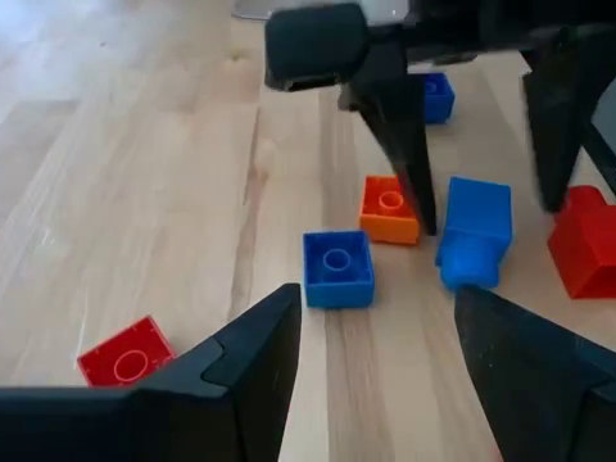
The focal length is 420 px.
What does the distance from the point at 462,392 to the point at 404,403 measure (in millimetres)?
26

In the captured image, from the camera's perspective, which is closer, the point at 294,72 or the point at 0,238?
the point at 294,72

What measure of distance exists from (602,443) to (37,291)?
0.807ft

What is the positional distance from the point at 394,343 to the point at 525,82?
15.0cm

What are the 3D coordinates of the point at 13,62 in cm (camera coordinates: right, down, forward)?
(-25.8, -14.8, 38.2)

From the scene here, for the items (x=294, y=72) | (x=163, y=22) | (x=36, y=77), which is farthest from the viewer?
(x=163, y=22)

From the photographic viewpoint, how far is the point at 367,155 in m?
0.28

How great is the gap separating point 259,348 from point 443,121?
0.27m

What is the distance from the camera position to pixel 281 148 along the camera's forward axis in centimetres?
29.0

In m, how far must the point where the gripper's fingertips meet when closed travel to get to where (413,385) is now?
0.09

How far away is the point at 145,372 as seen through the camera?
0.556 feet

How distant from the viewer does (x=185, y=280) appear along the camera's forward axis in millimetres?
222

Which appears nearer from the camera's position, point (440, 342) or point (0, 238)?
point (440, 342)

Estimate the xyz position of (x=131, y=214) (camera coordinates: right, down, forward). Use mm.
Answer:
(-105, -10, 255)

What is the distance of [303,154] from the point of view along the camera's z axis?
285mm

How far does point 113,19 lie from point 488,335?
482 mm

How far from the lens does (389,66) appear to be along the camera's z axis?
6.50 inches

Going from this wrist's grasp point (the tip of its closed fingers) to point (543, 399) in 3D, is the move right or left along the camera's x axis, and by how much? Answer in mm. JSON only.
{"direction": "right", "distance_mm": 20}

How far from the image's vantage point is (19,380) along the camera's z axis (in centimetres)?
19.1

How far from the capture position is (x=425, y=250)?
0.23 metres

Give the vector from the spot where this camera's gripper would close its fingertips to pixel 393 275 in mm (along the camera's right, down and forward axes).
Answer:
(28, 3, 109)

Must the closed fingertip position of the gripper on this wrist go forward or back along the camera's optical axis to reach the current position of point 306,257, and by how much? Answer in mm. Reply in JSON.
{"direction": "forward", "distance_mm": 93}

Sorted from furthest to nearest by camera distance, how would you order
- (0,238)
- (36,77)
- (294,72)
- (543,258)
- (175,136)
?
(36,77), (175,136), (0,238), (543,258), (294,72)

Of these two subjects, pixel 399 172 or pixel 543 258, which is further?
pixel 543 258

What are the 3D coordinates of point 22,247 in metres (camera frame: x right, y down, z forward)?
(-0.159, 0.009, 0.242)

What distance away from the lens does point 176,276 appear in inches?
8.81

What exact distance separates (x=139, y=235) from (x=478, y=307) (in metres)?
0.21
